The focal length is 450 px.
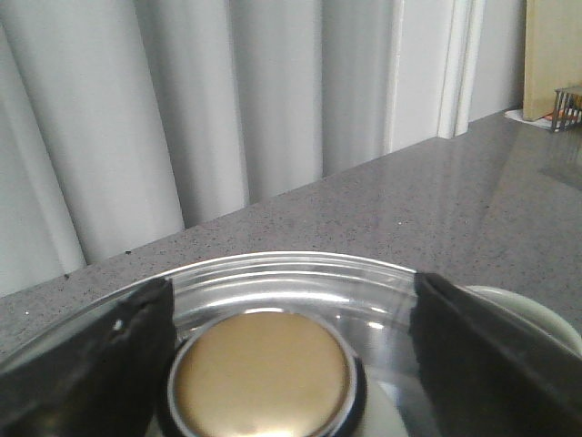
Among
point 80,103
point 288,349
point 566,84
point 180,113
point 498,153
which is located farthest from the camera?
point 566,84

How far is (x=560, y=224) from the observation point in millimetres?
515

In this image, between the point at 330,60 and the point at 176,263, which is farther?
the point at 330,60

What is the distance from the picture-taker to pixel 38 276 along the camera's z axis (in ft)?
1.49

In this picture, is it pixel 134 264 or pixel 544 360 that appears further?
pixel 134 264

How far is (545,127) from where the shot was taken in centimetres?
80.5

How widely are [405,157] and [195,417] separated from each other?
2.133ft

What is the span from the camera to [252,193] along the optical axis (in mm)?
622

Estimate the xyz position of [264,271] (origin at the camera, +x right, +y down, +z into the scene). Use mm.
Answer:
(-15, 38, 239)

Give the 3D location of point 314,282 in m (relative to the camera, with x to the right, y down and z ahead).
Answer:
(0.012, 0.044, 0.242)

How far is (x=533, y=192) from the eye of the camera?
58.7 centimetres

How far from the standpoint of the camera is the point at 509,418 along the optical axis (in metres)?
0.07

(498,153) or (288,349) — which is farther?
(498,153)

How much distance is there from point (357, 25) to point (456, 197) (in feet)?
0.88

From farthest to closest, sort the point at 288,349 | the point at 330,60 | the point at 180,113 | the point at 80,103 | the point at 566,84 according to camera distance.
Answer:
the point at 566,84 > the point at 330,60 > the point at 180,113 > the point at 80,103 > the point at 288,349

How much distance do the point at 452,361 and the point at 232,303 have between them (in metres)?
0.16

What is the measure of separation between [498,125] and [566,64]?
15.9cm

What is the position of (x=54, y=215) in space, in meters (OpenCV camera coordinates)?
(-0.235, 0.015, 0.448)

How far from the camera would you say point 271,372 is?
87 mm

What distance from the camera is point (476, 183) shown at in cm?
61.5

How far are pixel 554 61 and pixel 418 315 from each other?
866 millimetres

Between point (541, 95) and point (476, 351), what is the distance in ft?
2.87

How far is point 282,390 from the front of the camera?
0.275ft
